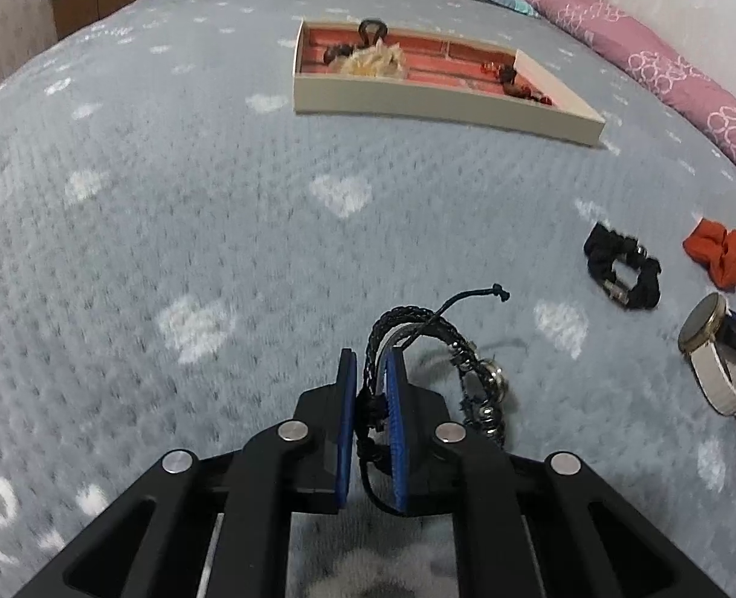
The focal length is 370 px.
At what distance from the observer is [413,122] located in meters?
0.301

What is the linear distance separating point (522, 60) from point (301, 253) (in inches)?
19.54

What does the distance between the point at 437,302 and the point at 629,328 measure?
4.94 inches

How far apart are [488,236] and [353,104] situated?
168mm

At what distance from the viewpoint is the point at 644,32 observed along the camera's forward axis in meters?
0.767

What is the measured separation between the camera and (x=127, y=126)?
0.835ft

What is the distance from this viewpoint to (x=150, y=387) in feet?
0.446

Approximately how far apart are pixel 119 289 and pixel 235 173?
11.1 cm

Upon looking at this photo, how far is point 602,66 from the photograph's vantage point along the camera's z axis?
0.707 m

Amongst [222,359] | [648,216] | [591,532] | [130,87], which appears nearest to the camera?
[591,532]

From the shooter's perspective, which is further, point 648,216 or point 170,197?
point 648,216

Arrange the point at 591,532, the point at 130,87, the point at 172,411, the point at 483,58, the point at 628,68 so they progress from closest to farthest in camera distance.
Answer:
the point at 591,532 < the point at 172,411 < the point at 130,87 < the point at 483,58 < the point at 628,68

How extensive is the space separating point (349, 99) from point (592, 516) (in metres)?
0.318

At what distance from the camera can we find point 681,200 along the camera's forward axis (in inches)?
12.21

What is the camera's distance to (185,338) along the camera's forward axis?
0.510 ft

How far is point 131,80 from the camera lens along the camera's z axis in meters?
0.318

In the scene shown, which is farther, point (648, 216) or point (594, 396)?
point (648, 216)

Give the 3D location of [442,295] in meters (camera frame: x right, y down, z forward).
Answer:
(0.038, -0.002, 0.189)

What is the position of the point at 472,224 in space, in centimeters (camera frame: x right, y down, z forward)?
(6.6, -4.7, 22.6)

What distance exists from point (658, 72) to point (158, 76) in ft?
3.903

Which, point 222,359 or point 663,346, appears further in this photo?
point 663,346

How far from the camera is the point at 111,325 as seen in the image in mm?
150

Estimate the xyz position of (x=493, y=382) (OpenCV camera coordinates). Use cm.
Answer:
(4.7, 3.2, 13.3)
